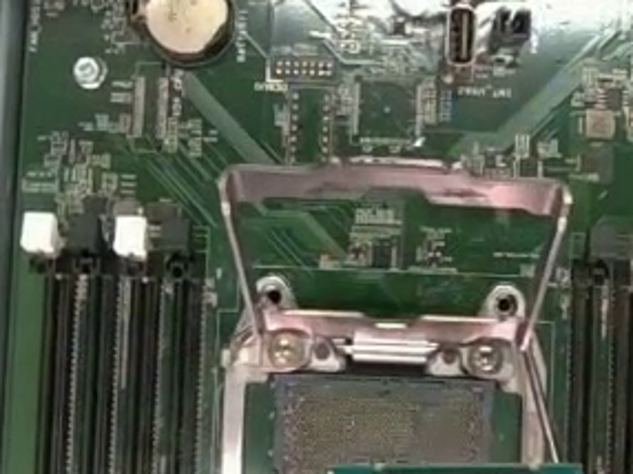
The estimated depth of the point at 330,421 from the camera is 20.5 cm.
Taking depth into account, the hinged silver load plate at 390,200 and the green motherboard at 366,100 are 2.5 cm apart.
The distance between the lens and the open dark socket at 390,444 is 20.4 cm.
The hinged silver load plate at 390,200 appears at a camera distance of 21.0 cm.
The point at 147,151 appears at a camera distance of 21.6 cm.
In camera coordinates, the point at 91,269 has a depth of 20.4 cm.
